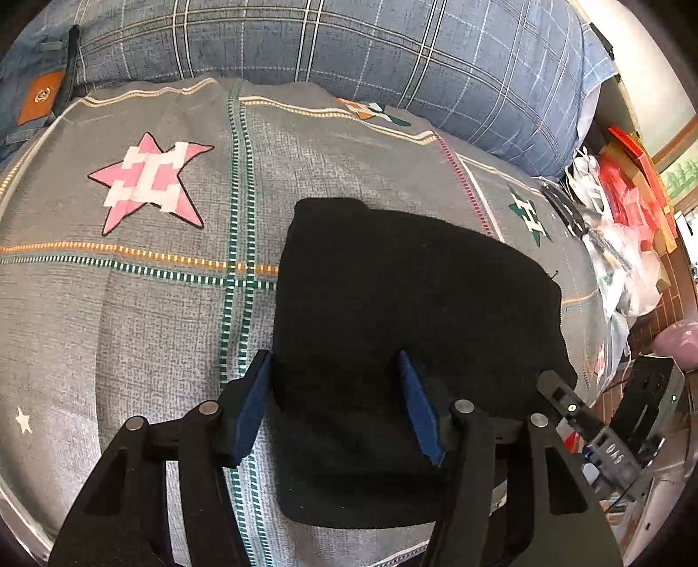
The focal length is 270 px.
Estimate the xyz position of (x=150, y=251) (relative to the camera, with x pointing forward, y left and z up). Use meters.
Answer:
(0.124, 0.105, 0.019)

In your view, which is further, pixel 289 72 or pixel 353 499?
pixel 289 72

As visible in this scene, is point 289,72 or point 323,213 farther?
point 289,72

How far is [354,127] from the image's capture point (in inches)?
9.06

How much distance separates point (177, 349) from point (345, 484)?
10.4 cm

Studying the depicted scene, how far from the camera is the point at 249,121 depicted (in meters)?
0.189

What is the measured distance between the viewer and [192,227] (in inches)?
5.40

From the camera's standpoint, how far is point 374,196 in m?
0.192

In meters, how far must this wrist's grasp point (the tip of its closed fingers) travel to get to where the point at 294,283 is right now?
0.041

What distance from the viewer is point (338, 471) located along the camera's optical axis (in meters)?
0.102

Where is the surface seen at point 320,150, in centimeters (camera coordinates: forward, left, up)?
(19.7, 1.3, 11.0)

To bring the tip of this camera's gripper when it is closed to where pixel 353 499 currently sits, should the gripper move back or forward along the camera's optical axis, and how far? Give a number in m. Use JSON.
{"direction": "back", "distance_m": 0.033}

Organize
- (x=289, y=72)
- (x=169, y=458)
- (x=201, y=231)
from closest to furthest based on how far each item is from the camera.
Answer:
(x=169, y=458)
(x=201, y=231)
(x=289, y=72)

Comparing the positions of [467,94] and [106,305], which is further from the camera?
[467,94]

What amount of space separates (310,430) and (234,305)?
7.2 centimetres

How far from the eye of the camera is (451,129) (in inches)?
14.40

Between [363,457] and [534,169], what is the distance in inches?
26.23

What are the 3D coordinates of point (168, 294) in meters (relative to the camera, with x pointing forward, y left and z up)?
(0.120, 0.088, -0.005)

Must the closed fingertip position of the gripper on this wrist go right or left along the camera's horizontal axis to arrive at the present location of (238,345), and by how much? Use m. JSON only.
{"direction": "left", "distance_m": 0.048}

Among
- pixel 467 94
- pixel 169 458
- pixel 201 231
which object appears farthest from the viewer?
pixel 467 94

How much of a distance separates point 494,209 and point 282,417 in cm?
28.9

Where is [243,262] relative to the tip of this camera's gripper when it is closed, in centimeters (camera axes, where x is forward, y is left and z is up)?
(1.0, 5.1, 4.7)

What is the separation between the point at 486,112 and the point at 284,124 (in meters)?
0.361

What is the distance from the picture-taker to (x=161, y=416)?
97 millimetres

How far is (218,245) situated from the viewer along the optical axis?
13.9cm

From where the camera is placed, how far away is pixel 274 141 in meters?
0.186

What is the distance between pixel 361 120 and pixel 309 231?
18.6cm
